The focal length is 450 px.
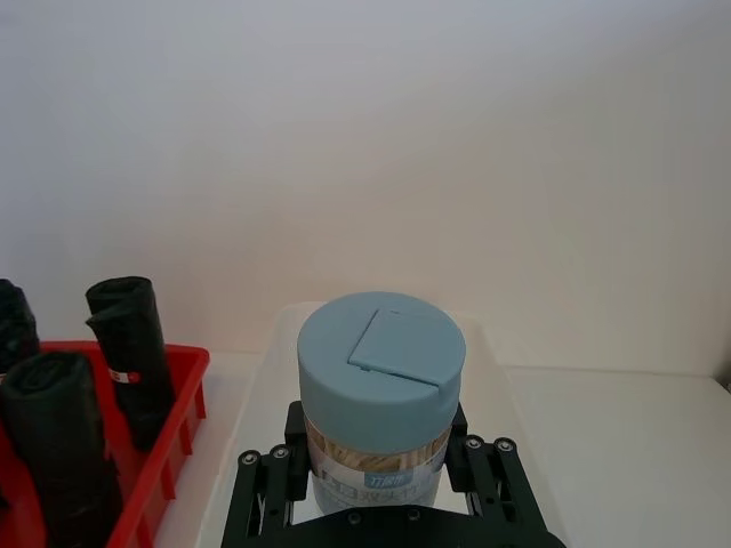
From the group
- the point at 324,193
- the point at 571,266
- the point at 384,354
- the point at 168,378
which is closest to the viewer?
the point at 384,354

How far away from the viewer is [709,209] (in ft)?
1.57

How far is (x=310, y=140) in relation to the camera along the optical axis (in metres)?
0.45

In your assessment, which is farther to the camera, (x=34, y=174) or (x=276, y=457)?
(x=34, y=174)

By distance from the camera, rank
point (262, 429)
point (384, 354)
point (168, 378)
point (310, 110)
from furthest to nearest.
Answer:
point (310, 110) > point (168, 378) > point (262, 429) > point (384, 354)

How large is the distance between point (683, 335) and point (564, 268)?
191 mm

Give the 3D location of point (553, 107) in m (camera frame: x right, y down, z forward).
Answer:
(0.184, -0.162, 0.433)

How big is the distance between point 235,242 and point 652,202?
1.477 feet

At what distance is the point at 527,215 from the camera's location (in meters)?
0.48

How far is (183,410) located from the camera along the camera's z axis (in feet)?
1.20

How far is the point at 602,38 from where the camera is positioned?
1.336ft

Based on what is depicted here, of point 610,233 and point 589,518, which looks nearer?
point 589,518

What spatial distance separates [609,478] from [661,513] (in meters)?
0.04

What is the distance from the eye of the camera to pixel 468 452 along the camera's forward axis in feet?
0.44

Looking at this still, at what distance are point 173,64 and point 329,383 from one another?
1.362ft

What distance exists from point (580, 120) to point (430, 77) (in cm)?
15.5

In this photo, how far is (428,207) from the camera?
18.76 inches

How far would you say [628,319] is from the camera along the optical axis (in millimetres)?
539

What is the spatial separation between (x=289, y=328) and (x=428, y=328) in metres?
0.33

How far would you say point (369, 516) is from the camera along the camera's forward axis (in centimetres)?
10.7

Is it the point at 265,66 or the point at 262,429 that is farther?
the point at 265,66

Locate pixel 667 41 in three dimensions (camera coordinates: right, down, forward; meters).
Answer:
(0.279, -0.214, 0.409)

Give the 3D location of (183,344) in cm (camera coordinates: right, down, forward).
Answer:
(-22.2, 8.6, 55.3)
